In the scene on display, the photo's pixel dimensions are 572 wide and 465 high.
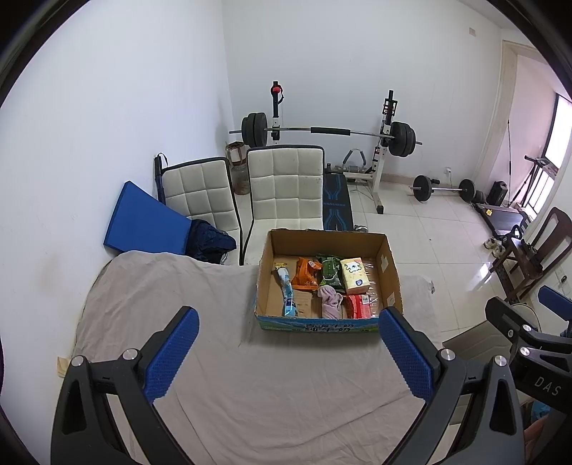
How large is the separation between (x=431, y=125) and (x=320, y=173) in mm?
1658

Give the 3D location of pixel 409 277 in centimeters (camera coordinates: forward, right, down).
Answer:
(59.2, 36.9, 10.7)

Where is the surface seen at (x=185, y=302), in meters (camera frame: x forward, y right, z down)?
(0.555, -0.290, 0.169)

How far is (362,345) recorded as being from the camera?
473 millimetres

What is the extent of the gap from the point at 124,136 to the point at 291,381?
104.1 centimetres

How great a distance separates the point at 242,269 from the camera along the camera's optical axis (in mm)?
638

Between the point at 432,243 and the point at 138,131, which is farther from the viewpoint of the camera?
the point at 432,243

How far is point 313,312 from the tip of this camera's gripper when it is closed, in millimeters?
434

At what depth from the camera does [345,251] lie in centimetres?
62.9

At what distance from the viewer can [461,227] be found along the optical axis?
5.690 ft

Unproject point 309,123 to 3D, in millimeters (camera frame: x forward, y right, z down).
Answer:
(1859, 200, -1124)

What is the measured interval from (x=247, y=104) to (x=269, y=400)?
2162 millimetres

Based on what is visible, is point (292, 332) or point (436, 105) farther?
point (436, 105)

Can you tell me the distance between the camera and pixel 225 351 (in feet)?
1.54

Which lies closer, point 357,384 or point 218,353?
point 357,384

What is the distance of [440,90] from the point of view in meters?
1.34

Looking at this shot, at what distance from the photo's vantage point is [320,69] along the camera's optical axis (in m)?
1.45

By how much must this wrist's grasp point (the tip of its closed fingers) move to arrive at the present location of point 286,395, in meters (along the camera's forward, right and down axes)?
(0.270, -0.003, 0.301)

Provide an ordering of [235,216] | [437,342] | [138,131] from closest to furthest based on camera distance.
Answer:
1. [437,342]
2. [138,131]
3. [235,216]

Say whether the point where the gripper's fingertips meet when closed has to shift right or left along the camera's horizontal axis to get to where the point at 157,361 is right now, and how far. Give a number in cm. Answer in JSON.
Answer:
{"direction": "left", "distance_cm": 4.8}

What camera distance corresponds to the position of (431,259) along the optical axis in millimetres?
1497

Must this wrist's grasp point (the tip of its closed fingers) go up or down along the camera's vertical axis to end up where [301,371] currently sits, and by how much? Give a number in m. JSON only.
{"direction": "down", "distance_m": 0.259}

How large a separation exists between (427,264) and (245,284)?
1.48 m

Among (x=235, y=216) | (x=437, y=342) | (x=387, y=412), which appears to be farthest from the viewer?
(x=235, y=216)

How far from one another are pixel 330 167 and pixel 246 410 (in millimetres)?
2132

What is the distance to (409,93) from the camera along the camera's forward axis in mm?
1466

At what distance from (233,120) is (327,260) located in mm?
1905
